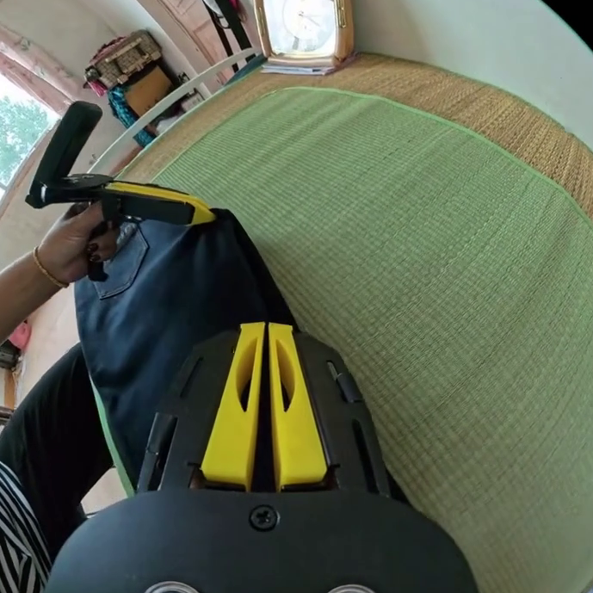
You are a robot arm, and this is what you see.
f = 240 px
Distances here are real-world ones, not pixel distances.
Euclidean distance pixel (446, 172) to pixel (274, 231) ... 27.7 cm
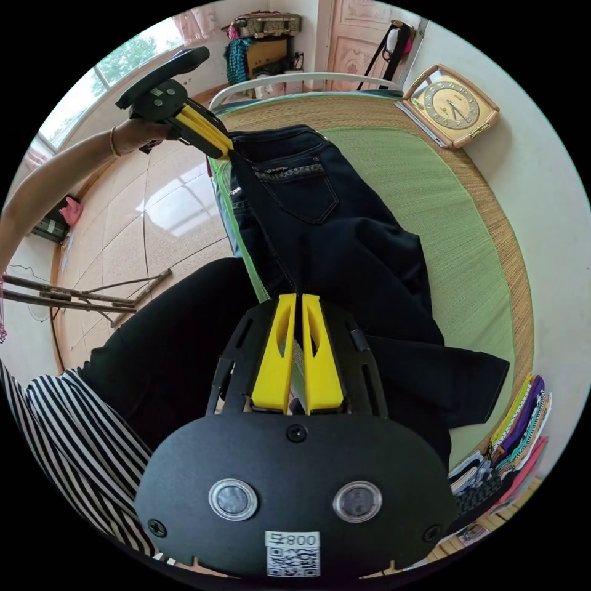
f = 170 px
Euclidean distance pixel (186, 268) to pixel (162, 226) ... 40.3 cm
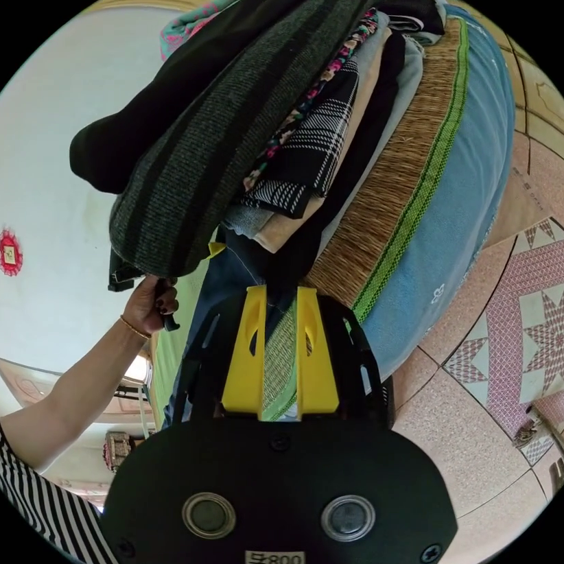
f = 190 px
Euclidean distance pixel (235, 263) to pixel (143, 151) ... 29.4 cm
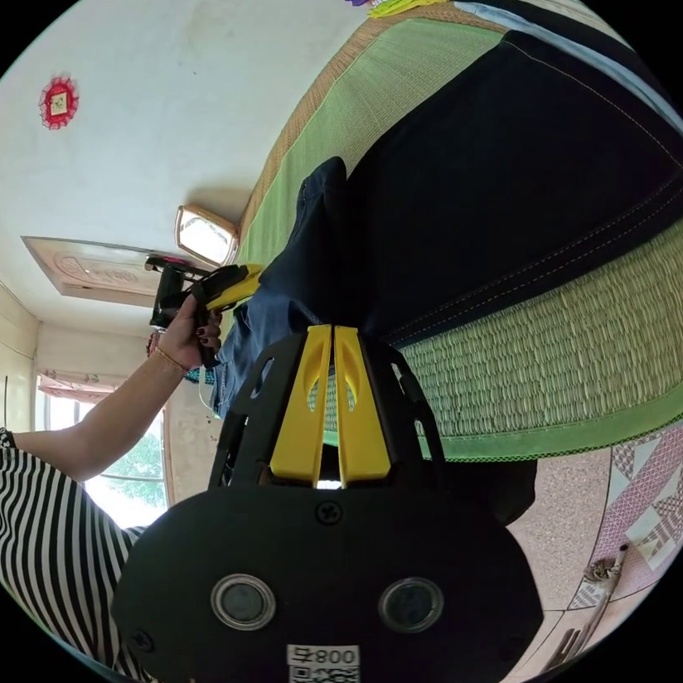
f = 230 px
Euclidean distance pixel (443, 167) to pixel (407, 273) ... 10.8 cm
